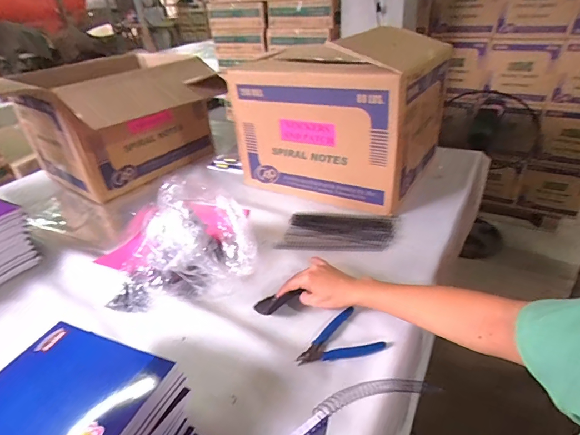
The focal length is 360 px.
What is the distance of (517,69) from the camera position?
5.703 feet

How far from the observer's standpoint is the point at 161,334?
57.1 cm

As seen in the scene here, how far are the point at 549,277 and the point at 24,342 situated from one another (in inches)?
74.97

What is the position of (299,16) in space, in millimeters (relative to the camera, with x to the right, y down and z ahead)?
(43, -947, 1707)

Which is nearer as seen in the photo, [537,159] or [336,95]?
[336,95]

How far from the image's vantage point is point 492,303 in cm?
41.6

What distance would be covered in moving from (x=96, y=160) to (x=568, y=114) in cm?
199.0

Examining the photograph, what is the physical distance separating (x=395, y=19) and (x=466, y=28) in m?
0.471

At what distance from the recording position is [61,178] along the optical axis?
101.1 centimetres

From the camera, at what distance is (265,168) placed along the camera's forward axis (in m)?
0.882

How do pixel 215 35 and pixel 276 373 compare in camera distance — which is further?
pixel 215 35

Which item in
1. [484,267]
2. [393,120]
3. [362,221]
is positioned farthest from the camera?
[484,267]

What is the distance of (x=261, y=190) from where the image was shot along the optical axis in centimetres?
90.8

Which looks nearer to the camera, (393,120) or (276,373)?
(276,373)

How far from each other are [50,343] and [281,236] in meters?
0.426

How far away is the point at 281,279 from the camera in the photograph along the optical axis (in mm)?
652

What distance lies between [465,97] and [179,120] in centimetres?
138.6

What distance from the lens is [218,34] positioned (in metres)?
2.068

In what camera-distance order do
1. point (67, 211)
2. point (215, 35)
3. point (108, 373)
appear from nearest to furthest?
point (108, 373) → point (67, 211) → point (215, 35)

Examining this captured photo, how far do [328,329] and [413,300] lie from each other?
5.29 inches

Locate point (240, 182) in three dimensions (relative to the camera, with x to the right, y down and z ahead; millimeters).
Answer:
(-129, -90, 936)

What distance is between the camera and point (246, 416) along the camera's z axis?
442 millimetres

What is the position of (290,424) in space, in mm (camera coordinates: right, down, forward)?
(0, 244, 428)
